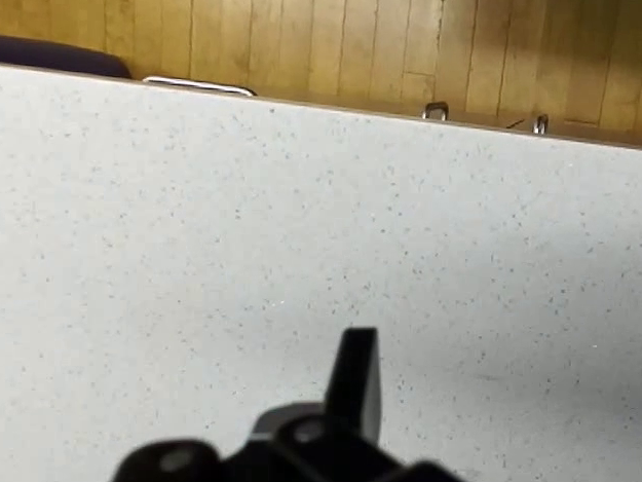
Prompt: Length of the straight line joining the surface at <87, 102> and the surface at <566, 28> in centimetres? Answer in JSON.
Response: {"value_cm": 90.4}

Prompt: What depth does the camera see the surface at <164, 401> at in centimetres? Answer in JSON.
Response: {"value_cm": 57.1}

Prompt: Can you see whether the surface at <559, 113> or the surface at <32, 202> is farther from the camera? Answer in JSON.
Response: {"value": "surface at <559, 113>"}

